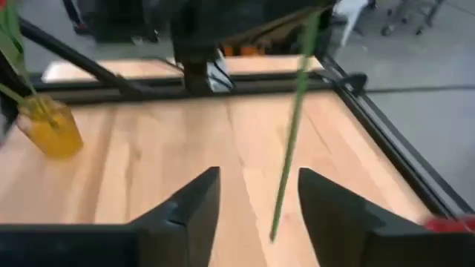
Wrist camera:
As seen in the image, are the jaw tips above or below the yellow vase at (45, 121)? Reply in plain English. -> The jaw tips appear below the yellow vase at (45, 121) in the image.
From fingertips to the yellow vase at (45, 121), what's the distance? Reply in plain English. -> I'd put it at 41.6 centimetres.
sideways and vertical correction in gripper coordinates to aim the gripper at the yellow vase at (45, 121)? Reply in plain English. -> Shift 31.7 centimetres to the left and 5.6 centimetres down.
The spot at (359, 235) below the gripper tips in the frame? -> Yes.
